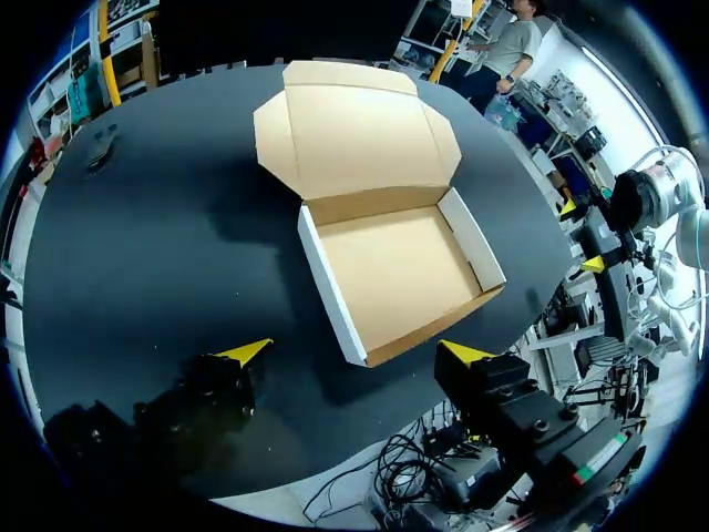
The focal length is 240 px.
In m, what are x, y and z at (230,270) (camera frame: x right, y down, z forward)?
(-0.115, 0.010, 0.194)

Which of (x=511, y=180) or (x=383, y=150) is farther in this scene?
(x=511, y=180)

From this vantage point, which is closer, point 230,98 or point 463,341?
point 463,341

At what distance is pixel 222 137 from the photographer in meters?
0.25

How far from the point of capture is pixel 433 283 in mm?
248

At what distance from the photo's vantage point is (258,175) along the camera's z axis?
24.3cm

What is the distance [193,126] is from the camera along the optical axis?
0.25 meters

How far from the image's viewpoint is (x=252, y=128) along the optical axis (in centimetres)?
27.1

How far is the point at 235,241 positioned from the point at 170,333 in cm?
11.1

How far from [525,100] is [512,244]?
4563 mm

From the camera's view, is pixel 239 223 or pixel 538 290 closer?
pixel 239 223

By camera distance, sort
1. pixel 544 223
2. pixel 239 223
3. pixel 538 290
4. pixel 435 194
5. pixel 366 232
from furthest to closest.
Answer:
1. pixel 544 223
2. pixel 538 290
3. pixel 435 194
4. pixel 366 232
5. pixel 239 223

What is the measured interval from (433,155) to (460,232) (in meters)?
0.10

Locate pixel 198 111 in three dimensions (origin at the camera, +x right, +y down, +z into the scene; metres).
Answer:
(-0.259, -0.245, 0.261)

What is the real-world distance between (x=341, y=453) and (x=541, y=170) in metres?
4.14

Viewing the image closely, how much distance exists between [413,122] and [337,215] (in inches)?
6.13

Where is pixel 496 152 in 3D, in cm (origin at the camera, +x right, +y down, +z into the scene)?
(35.6, -27.4, 47.0)

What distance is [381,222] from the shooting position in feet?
0.85

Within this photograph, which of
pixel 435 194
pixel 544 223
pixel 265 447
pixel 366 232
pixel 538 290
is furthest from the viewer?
pixel 544 223

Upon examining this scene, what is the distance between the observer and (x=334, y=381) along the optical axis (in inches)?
7.21

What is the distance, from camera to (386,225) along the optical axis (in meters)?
0.26

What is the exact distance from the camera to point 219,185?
223 millimetres

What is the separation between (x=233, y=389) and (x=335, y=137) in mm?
221
